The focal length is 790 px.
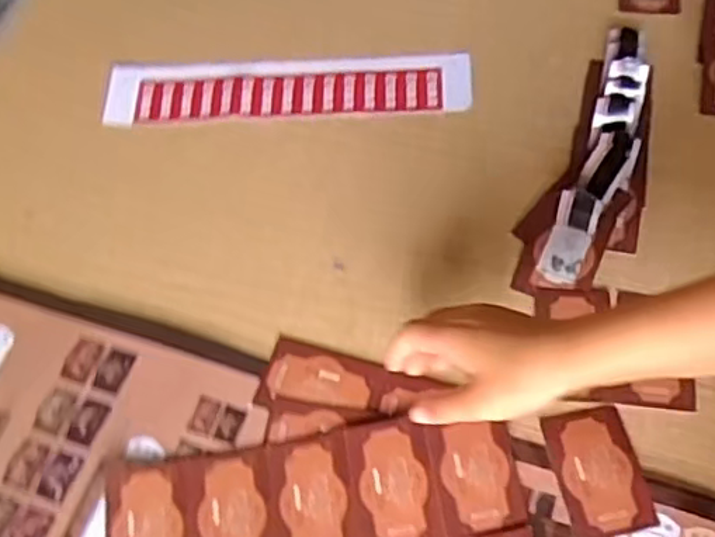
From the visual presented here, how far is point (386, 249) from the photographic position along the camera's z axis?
60.7 cm

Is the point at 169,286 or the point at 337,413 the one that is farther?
the point at 169,286

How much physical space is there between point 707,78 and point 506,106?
169 millimetres

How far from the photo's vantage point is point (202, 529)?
20.74 inches

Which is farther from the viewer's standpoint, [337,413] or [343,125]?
[343,125]

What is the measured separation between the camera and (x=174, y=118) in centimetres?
69.3

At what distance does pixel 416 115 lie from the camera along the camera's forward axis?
2.180ft

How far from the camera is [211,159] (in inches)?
26.12

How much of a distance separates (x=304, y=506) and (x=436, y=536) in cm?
9.0

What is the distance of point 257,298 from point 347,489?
0.164 metres

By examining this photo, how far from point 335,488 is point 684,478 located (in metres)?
0.230

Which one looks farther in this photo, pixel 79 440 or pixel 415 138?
pixel 415 138

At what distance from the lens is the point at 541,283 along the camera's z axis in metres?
0.577

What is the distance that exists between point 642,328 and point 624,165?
0.229 m

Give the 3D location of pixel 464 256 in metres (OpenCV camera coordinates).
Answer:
(0.081, -0.009, 0.596)

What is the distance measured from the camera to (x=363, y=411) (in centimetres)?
55.1

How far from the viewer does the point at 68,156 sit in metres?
0.672

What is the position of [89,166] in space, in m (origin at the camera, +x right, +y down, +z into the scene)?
(-0.223, -0.085, 0.671)

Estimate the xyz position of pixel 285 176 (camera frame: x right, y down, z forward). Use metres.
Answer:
(-0.058, -0.075, 0.650)

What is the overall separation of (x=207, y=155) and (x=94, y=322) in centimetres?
16.3

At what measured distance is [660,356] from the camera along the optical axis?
39.0cm
